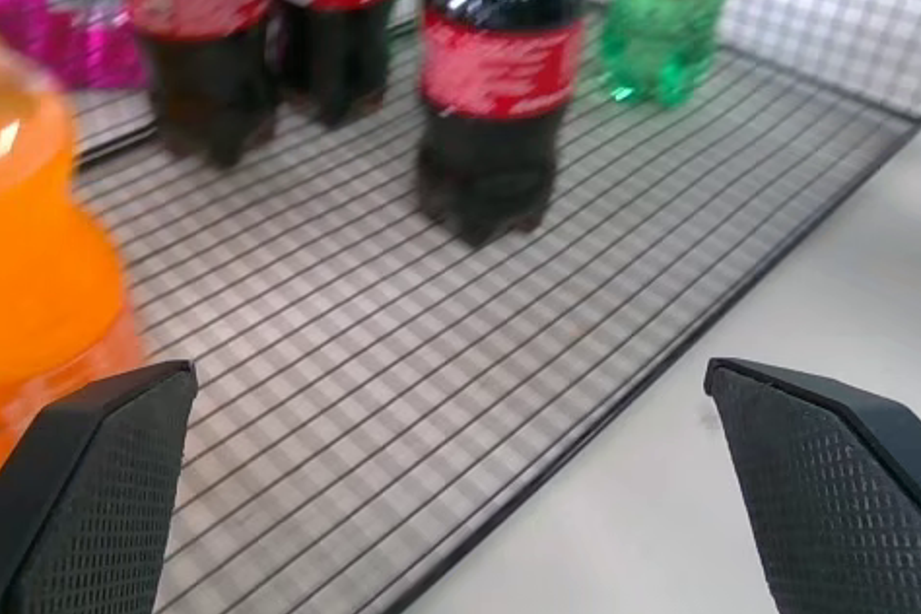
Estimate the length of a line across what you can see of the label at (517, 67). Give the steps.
Actual size ~ 5.5 cm
Edges: (424, 63), (575, 71)
Apparent size = sqrt((575 - 424)**2 + (71 - 63)**2) = 151 px
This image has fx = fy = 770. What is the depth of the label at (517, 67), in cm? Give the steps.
Distance from the camera = focal length * actual size / apparent size = 770 * 5.5 / 151 = 28.0 cm
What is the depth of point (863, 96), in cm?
42.1
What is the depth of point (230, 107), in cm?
34.1
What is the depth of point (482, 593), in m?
0.22
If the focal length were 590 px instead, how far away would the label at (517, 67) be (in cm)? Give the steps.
Distance from the camera = focal length * actual size / apparent size = 590 * 5.5 / 151 = 21.5 cm
